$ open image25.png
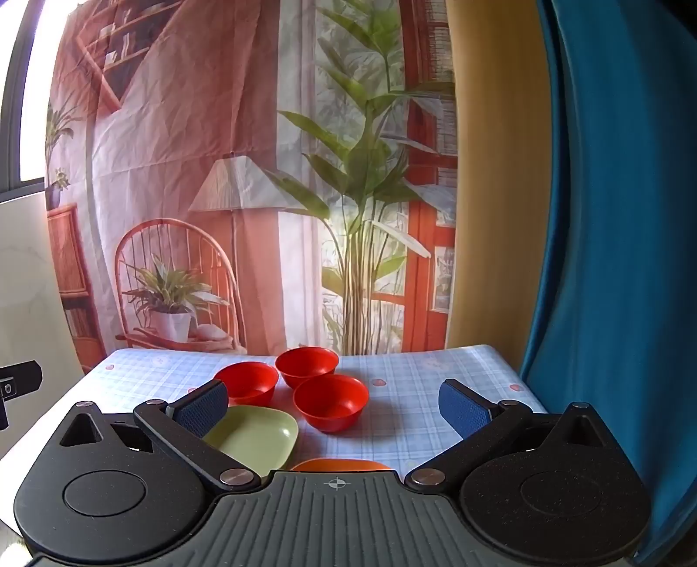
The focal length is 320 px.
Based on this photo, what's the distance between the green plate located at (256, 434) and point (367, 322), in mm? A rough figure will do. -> roughly 395 mm
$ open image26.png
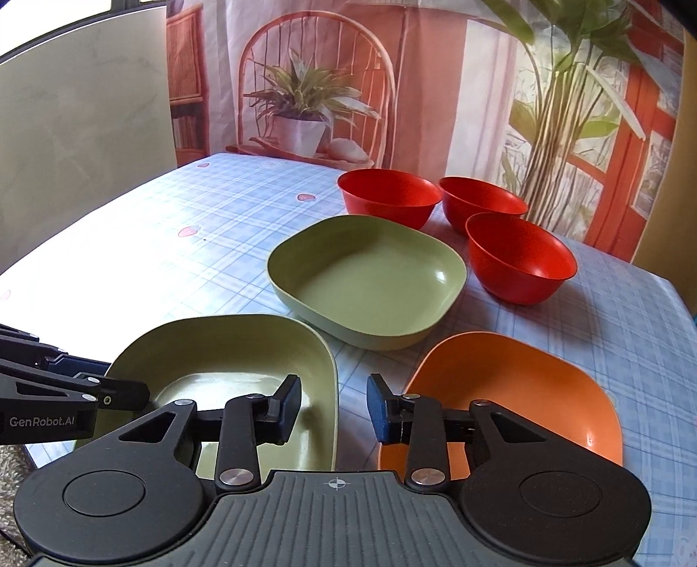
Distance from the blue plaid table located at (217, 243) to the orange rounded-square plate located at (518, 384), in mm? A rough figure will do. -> roughly 317 mm
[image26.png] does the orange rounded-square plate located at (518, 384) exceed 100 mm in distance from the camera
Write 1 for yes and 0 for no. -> 1
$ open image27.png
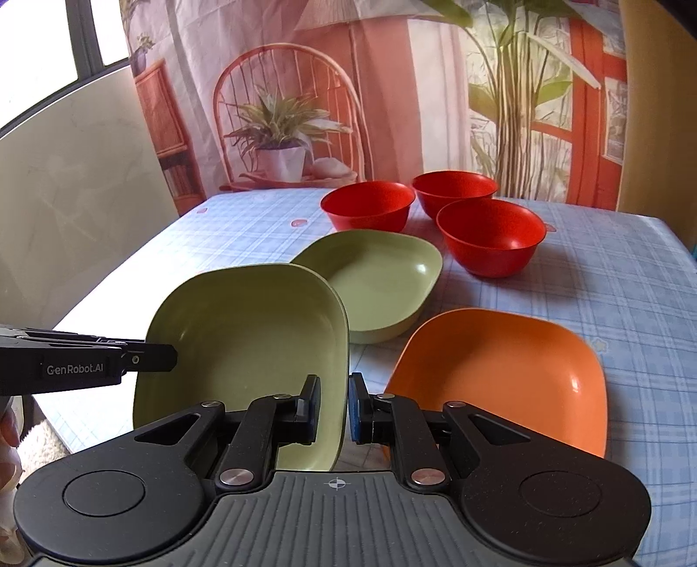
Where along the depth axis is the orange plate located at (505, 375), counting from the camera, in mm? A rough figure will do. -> roughly 219 mm
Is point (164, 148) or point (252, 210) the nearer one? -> point (252, 210)
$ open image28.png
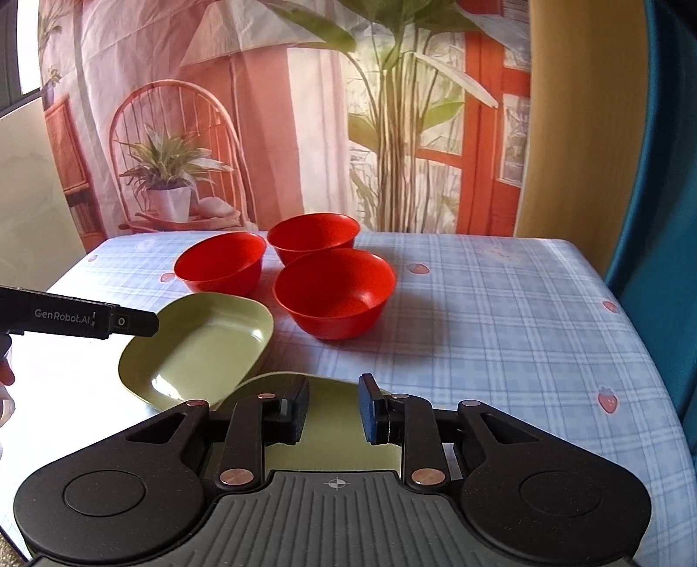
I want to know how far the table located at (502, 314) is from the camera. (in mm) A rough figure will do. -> roughly 329 mm
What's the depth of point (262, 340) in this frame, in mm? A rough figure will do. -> roughly 311 mm
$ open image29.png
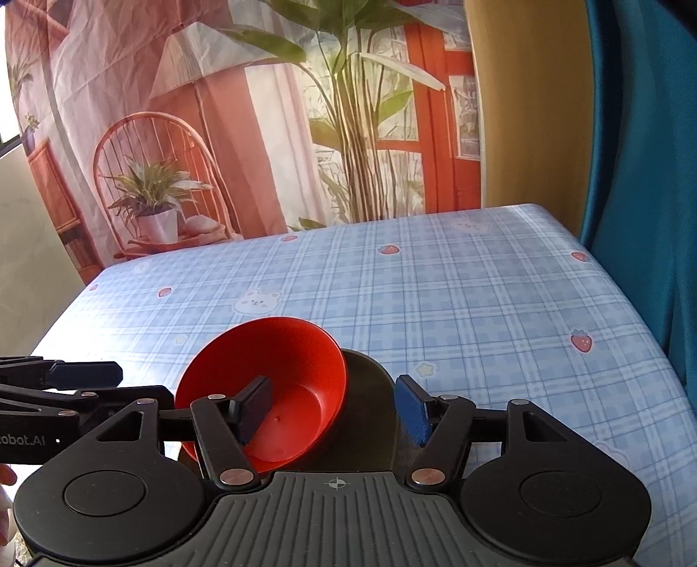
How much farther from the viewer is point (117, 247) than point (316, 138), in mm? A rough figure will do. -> roughly 271 mm
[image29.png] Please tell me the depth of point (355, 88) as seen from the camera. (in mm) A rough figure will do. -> roughly 462 mm
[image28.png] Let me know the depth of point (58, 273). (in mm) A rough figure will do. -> roughly 922 mm
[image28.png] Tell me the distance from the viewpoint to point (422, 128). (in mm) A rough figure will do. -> roughly 455 mm
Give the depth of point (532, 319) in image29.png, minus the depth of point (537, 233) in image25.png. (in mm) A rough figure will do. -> -397 mm
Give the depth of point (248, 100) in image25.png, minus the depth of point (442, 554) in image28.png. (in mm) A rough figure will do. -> 581 mm
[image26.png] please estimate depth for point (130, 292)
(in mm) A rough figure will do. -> roughly 273 mm
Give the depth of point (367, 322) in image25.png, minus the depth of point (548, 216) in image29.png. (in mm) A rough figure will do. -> 327 mm
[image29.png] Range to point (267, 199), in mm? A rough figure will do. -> roughly 646 mm
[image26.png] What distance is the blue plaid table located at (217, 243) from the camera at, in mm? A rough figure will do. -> roughly 337 mm
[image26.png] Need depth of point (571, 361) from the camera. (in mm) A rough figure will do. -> roughly 222 mm
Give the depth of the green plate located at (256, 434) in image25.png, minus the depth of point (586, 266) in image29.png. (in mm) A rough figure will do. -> 151 mm
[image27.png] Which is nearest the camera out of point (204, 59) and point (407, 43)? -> point (407, 43)
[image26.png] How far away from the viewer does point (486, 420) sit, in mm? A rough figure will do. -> roughly 77 mm
